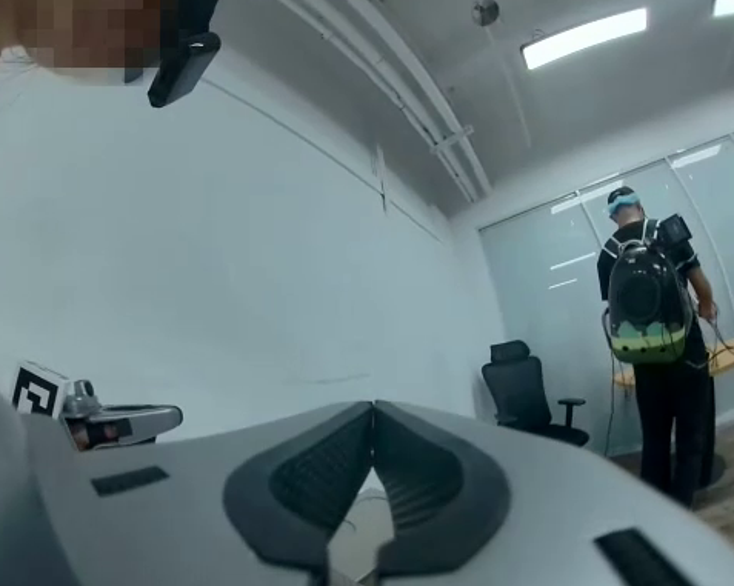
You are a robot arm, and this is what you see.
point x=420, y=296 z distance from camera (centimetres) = 140
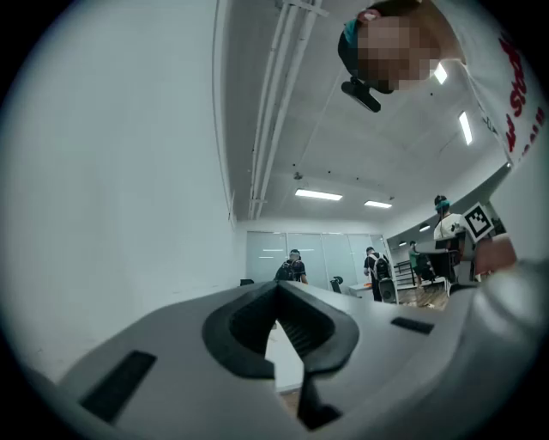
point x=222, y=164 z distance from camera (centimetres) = 119
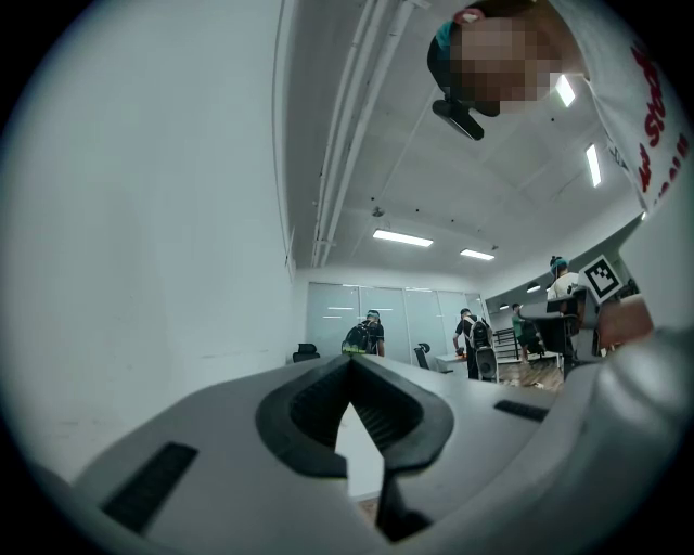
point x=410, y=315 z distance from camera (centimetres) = 327
